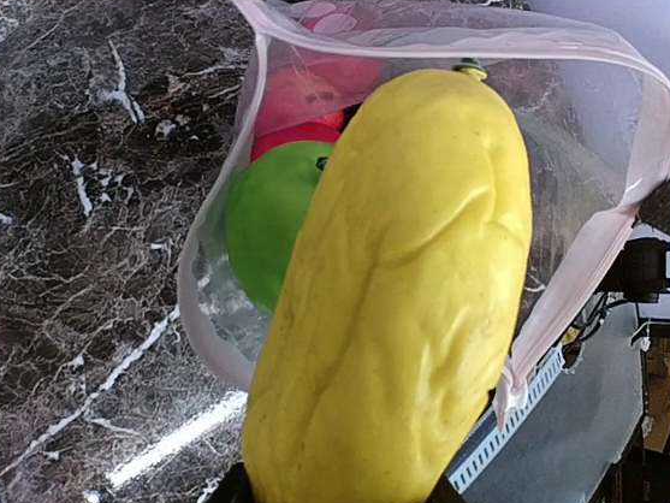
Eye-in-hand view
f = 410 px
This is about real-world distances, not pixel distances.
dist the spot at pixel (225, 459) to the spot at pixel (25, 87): 30.2 cm
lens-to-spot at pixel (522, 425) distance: 45.8 cm
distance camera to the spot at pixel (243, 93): 29.3 cm
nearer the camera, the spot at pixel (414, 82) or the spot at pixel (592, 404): the spot at pixel (414, 82)
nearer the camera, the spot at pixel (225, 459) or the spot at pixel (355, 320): the spot at pixel (355, 320)
